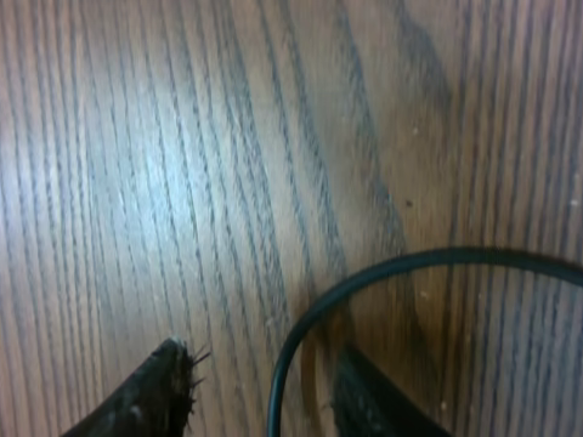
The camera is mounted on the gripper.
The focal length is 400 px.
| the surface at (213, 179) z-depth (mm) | 126 |
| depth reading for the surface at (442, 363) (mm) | 111 |
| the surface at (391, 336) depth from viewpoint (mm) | 114 |
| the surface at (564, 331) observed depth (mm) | 102 |
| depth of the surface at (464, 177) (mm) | 103 |
